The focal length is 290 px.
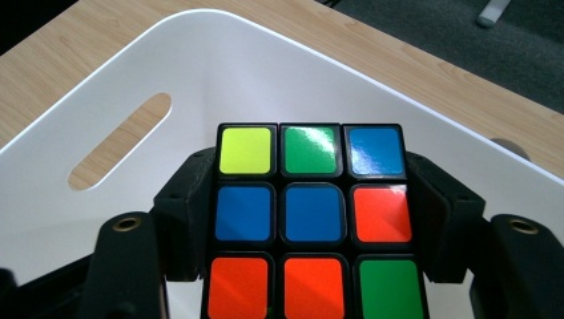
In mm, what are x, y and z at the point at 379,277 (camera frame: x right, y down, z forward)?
(26, 31, 76)

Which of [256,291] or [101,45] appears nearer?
[256,291]

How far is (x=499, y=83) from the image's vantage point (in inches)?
42.73

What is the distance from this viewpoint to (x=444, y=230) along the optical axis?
70 millimetres

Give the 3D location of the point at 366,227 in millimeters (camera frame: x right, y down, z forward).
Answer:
(24, 19, 81)

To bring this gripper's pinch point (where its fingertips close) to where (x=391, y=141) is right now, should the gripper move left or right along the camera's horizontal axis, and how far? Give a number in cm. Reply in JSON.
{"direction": "right", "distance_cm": 2.6}

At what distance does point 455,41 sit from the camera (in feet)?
3.835

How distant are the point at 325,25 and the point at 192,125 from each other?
222 mm

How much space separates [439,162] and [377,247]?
0.100 m

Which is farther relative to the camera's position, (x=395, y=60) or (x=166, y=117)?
(x=395, y=60)

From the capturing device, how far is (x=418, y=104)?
0.138 metres

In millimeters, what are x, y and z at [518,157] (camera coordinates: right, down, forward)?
(105, -1, 127)

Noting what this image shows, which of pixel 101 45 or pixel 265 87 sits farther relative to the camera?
pixel 101 45

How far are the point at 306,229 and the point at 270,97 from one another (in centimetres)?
14.5

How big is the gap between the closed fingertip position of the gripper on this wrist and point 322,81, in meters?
0.074

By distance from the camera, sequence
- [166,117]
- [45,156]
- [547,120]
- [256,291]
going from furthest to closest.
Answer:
[547,120]
[166,117]
[45,156]
[256,291]

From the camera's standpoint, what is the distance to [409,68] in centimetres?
32.8

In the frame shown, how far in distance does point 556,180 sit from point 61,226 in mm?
265

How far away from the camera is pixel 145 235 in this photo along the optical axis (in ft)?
0.204

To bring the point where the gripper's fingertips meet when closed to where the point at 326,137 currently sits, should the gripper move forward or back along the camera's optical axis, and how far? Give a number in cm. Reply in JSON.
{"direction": "back", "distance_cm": 2.0}

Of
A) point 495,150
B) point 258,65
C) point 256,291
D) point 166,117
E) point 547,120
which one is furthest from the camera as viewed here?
point 547,120

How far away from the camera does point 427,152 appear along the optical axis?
155 mm

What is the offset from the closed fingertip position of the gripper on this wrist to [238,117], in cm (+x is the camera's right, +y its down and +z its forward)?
(-4.6, -4.3, 14.1)

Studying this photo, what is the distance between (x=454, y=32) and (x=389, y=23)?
26.5 centimetres

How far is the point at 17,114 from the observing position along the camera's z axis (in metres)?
0.322

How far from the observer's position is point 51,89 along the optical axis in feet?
1.101

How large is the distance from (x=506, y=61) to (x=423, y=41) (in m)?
0.318
